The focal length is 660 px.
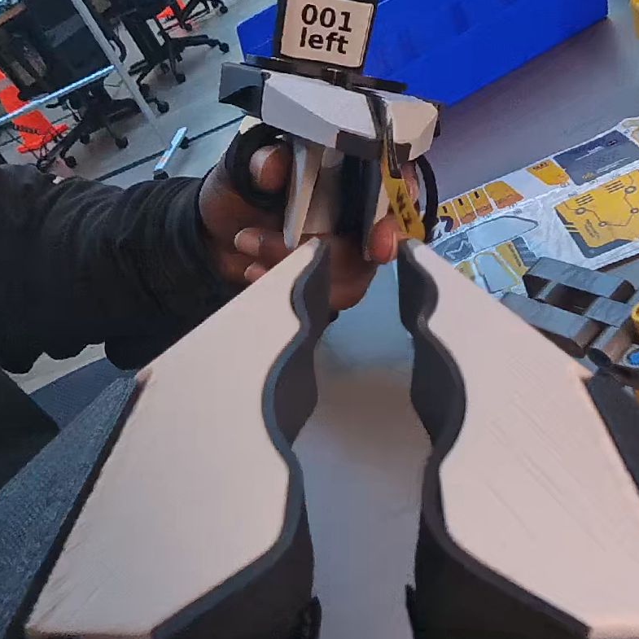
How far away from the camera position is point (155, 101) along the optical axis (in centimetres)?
407.7

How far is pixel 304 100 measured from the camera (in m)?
0.201

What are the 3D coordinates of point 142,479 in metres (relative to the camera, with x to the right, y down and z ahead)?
(-0.021, 0.019, 0.081)

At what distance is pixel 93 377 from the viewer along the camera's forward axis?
22.20 inches

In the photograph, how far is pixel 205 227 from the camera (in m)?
0.334

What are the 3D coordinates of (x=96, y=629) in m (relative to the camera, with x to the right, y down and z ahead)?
(-0.021, 0.030, 0.065)

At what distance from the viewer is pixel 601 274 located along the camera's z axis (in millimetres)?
169

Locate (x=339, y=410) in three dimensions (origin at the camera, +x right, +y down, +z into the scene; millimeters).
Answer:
(11, 44, 328)

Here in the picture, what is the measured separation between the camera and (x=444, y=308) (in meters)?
0.109

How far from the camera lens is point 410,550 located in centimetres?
25.0

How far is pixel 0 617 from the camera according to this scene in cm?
6.7

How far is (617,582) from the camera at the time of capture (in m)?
0.065
